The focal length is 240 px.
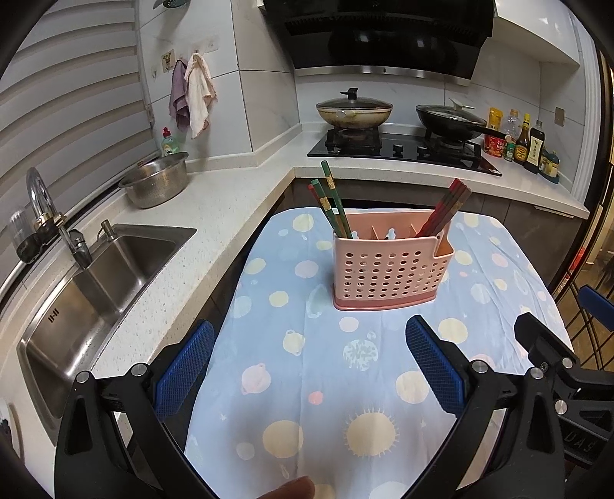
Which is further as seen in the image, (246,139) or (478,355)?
(246,139)

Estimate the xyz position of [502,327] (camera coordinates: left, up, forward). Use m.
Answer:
(-0.339, -0.137, 0.289)

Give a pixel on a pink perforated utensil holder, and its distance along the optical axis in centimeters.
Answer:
(389, 264), 30.6 centimeters

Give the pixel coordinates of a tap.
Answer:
(41, 208)

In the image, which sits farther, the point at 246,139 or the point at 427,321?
the point at 246,139

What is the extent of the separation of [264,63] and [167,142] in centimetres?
49.2

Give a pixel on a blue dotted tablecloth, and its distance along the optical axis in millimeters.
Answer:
(307, 368), 298 millimeters

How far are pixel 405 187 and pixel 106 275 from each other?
98.2 cm

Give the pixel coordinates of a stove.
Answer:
[400, 146]

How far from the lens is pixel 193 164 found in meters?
0.82

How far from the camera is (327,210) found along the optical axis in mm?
246

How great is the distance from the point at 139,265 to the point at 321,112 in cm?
86.8

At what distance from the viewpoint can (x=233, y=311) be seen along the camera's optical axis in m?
0.38

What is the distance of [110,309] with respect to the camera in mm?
525

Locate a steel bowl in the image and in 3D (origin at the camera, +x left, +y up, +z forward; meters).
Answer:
(157, 184), at (0.466, 0.201, 0.609)

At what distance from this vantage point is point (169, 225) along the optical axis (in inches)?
20.93

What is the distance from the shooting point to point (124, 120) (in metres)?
0.60

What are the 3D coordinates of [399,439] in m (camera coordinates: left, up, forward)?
(-0.112, -0.234, 0.203)

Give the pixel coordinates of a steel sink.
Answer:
(103,269)

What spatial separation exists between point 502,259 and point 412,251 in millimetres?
340

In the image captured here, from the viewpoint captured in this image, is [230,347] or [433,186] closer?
[230,347]

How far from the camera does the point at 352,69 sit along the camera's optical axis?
0.88 metres

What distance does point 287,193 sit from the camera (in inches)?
29.16
